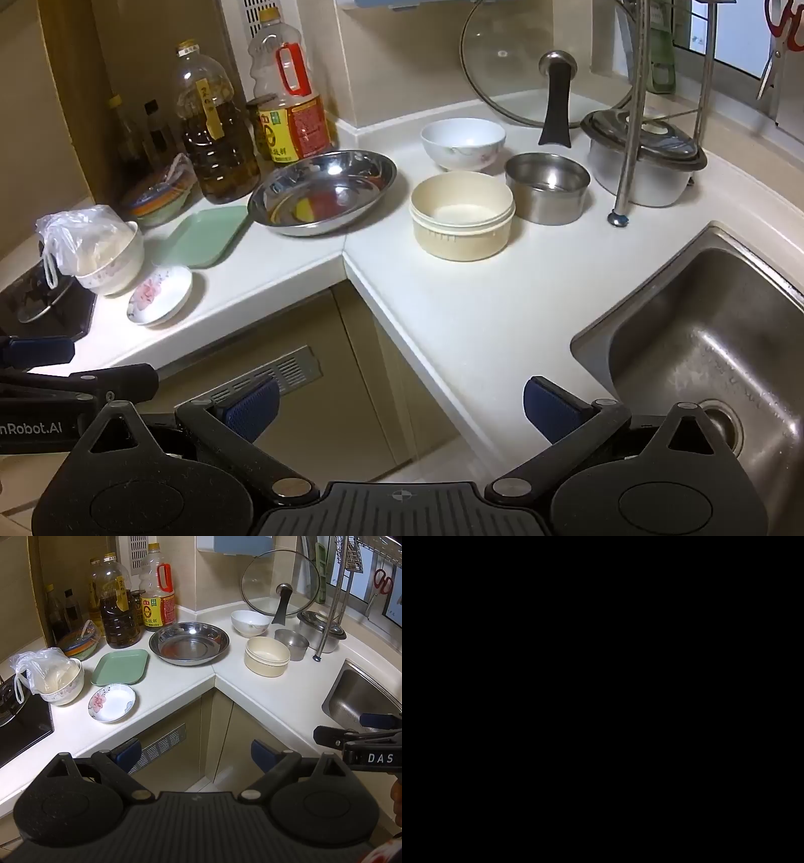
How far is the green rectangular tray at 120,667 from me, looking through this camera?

~453 mm.

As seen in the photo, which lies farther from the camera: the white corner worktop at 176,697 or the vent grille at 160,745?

The vent grille.

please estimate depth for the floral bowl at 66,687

~320 mm.

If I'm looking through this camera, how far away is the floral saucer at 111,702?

~366 mm.

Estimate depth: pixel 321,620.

~496 mm.

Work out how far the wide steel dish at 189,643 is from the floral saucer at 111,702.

~280 mm.

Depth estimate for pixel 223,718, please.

~537 mm.

